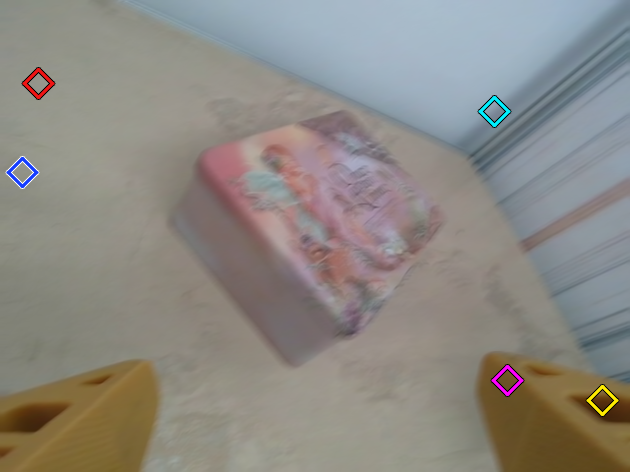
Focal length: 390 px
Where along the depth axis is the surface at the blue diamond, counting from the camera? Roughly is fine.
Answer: 11 inches
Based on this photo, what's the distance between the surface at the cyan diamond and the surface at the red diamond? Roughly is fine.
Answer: 36 inches
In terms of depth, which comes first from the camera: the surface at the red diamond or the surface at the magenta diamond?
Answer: the surface at the magenta diamond
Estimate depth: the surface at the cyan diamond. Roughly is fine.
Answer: 36 inches
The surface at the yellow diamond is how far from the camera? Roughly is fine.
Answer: 3 inches
